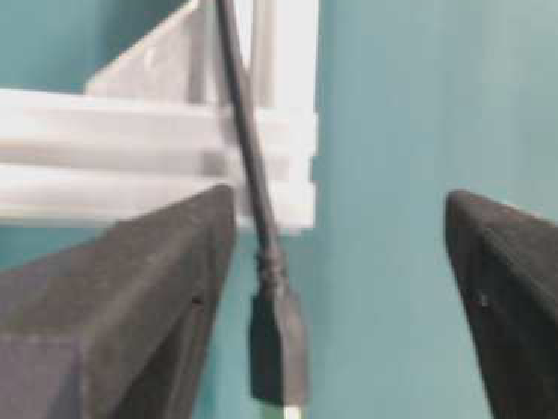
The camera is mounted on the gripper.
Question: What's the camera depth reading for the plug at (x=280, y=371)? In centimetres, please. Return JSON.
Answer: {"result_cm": 24.4}

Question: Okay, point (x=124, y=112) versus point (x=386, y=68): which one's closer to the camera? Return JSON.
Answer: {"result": "point (x=124, y=112)"}

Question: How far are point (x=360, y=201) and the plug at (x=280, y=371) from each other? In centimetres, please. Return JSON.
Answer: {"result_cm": 6.2}

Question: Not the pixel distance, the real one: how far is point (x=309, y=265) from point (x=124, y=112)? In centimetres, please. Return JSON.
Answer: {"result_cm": 7.1}

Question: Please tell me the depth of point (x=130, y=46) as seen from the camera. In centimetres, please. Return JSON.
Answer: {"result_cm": 27.5}

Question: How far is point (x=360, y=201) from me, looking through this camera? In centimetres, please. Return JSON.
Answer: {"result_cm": 28.2}

